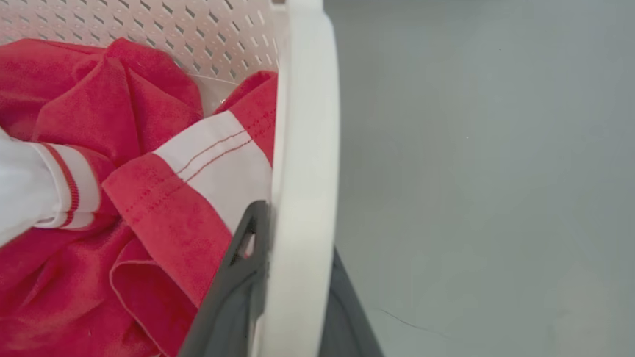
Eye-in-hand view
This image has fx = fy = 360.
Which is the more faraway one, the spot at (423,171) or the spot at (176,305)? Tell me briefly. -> It's the spot at (423,171).
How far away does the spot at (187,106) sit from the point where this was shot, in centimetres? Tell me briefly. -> Around 17.6 cm.
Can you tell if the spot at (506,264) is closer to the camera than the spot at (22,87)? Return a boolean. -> False
